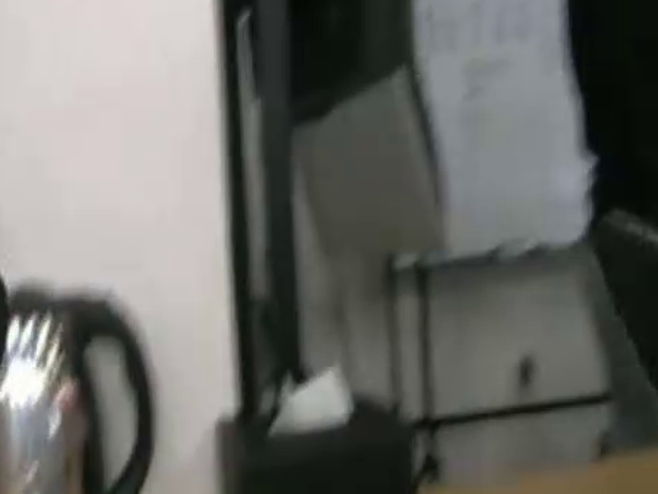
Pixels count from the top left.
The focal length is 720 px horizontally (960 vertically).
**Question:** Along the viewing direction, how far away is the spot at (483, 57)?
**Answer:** approximately 289.9 cm

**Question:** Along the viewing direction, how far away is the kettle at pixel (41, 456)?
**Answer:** approximately 66.4 cm

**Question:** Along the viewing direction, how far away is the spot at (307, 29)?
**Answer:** approximately 98.0 cm

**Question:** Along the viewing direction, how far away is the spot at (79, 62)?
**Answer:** approximately 79.0 cm

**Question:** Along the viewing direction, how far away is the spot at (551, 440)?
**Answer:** approximately 316.5 cm

